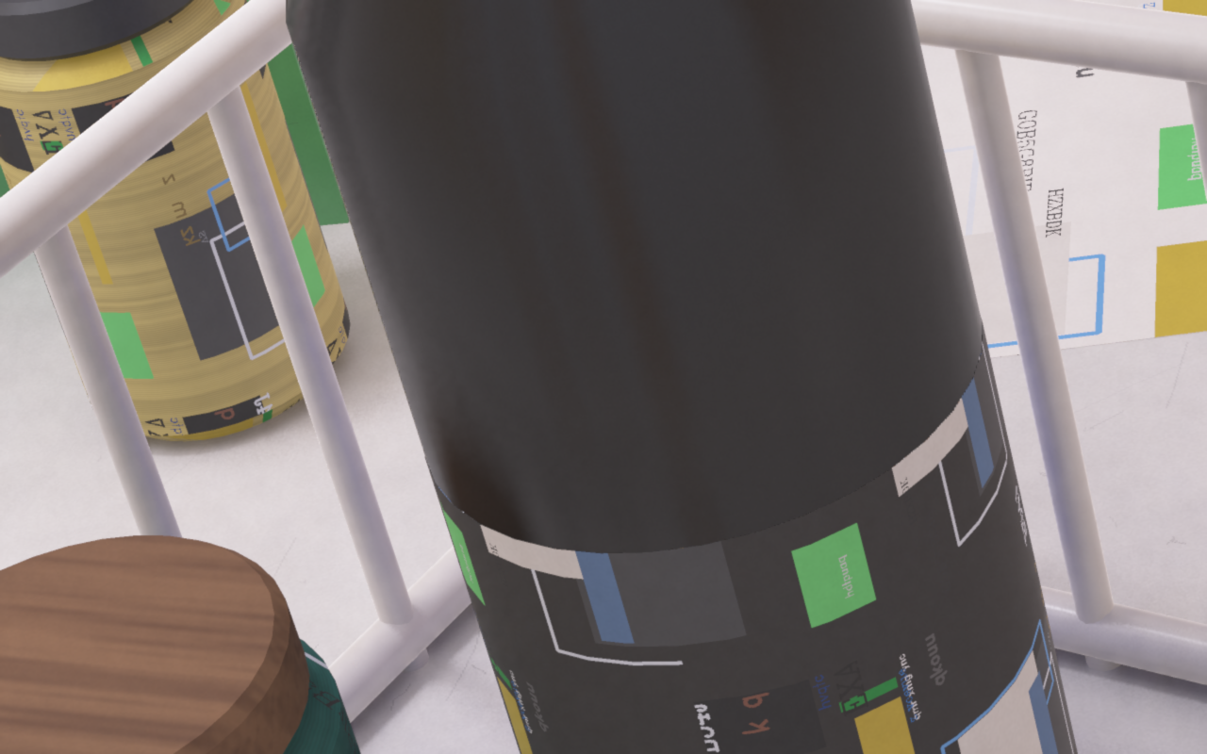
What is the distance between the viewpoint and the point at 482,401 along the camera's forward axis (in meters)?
0.56

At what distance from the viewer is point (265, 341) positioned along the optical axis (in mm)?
898

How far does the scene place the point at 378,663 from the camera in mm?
804

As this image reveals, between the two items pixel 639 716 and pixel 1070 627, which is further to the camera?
pixel 1070 627

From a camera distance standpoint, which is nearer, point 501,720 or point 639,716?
point 639,716

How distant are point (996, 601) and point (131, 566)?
140mm

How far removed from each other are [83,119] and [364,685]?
14.9 cm

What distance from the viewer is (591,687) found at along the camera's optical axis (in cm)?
58.3

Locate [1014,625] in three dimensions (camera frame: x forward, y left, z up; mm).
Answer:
(599, -63, -38)

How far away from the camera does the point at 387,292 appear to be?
0.56 meters

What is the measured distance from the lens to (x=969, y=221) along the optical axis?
912 millimetres

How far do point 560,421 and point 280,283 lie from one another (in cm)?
22.2

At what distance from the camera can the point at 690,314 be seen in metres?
0.54

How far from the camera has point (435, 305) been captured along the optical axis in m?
0.55

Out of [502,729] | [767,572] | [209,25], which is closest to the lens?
[767,572]

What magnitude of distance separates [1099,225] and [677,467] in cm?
36.3

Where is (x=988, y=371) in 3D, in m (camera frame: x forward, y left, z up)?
(0.589, -0.058, 0.001)

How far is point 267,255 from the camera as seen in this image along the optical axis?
761mm

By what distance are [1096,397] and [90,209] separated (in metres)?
0.23

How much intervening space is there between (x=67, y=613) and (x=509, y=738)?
0.619 feet

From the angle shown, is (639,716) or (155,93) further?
(155,93)

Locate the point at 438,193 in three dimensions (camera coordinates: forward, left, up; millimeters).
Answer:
(536, 23, 25)

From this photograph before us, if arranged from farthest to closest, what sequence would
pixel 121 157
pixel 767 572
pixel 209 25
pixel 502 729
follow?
1. pixel 209 25
2. pixel 502 729
3. pixel 121 157
4. pixel 767 572
